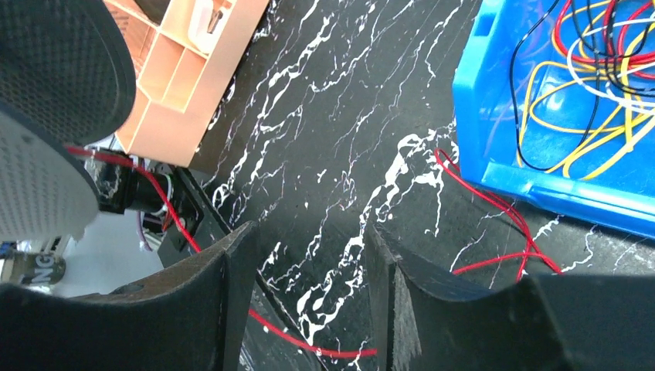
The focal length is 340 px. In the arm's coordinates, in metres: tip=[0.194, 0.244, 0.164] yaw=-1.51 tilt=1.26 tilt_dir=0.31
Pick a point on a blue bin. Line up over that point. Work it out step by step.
Blue bin: pixel (610, 200)
Where the gripper would land: (433, 255)
Gap right in the picture: about 0.111 m
Gap up in the picture: about 0.014 m
Picture right, in the arm's axes = (cos(yaw), sin(yaw)) = (cos(-1.51), sin(-1.51)) = (0.061, -0.998)
Picture up, in the arm's axes = (-sin(yaw), cos(yaw)) = (0.998, 0.061)
Move = gap right * picture right + gap up * picture up = 0.111 * (0.061, -0.998) + 0.014 * (0.998, 0.061) = (0.021, -0.110) m
Target = tip + move = (0.194, 0.244) + (0.021, -0.110) = (0.215, 0.134) m
Length of the move = sqrt(0.021^2 + (-0.110)^2) = 0.112 m
Lined up before moving (within 0.02 m)? 0.112 >= 0.02, so no
